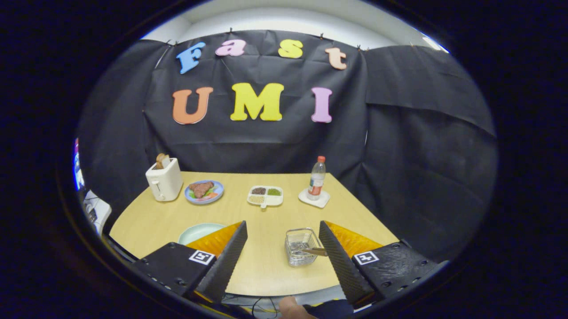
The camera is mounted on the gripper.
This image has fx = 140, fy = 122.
Point to the table, then give the depth in cm.
Answer:
(266,208), 56.2 centimeters
plate visible? (Y/N)
Answer:
Y
Find the depth of point (332,251).
Answer:
Approximately 8.9 centimeters.
